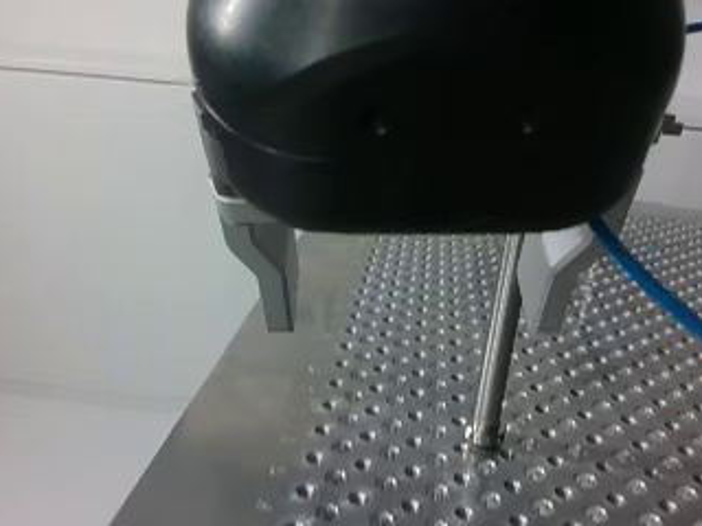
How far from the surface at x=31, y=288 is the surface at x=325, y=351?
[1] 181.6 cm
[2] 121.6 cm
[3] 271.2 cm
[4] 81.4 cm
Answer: [2]
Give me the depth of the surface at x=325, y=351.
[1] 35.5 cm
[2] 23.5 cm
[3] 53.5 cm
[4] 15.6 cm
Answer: [1]
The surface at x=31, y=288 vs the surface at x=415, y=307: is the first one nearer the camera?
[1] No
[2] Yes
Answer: [1]
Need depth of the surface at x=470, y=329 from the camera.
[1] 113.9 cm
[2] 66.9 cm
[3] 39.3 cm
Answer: [3]
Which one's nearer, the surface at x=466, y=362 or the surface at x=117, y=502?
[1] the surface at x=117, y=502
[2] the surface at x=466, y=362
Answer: [2]
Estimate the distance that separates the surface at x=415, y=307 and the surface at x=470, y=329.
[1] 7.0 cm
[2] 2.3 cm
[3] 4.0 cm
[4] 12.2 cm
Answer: [3]
